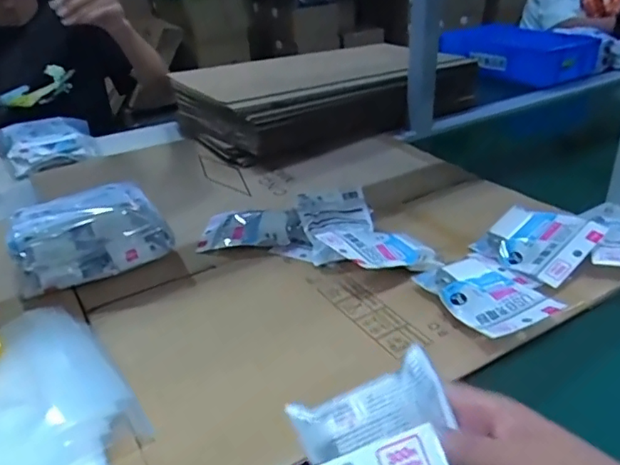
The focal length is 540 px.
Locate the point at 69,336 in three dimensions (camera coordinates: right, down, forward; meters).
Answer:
(-0.245, 0.105, 0.551)

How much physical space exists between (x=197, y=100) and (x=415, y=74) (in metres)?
0.446

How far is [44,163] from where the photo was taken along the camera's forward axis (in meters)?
1.019

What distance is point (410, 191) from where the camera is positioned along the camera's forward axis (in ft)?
3.404

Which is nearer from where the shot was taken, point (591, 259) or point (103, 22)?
point (591, 259)

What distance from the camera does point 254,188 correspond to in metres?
0.904

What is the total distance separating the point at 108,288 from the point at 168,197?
0.896 feet

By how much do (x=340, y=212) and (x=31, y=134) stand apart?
65.2 centimetres

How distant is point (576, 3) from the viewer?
2.076 meters

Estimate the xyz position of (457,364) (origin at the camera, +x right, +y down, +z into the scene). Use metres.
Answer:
(0.148, 0.132, 0.545)

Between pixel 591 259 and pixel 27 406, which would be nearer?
pixel 27 406

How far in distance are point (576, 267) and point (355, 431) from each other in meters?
0.420

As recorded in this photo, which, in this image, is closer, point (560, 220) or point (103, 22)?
point (560, 220)

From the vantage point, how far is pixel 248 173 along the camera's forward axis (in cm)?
95.5

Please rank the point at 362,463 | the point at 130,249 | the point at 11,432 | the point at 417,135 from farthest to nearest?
the point at 417,135
the point at 130,249
the point at 11,432
the point at 362,463

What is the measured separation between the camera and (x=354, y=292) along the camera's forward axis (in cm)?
63.4

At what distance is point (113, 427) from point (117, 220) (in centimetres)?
30.1

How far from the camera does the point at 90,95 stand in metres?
1.353

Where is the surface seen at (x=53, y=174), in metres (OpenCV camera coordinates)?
(-0.477, -0.108, 1.008)

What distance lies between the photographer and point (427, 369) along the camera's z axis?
1.005 ft

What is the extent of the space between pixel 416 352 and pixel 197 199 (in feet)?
2.128

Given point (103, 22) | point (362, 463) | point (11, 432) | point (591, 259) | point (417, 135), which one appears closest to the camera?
point (362, 463)

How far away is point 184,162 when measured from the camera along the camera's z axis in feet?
3.350
